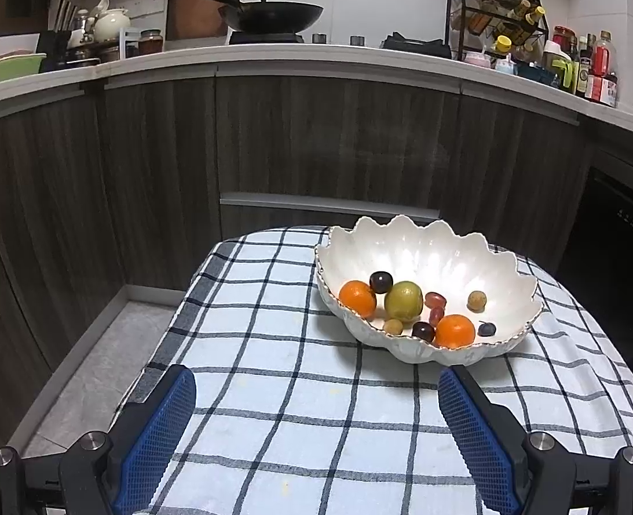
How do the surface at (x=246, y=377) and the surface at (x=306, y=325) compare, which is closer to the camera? surface at (x=246, y=377)
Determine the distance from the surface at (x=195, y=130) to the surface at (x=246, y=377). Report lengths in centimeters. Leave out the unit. 71.7
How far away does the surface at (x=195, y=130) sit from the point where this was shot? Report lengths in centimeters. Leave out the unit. 83.7
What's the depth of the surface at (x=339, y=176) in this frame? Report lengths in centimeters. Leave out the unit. 87.0
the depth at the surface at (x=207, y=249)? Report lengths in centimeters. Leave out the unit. 101.1
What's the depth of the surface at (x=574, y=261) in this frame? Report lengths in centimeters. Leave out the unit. 79.8
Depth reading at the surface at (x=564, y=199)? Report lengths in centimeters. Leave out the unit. 81.3
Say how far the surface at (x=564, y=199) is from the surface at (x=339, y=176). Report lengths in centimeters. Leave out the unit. 64.1
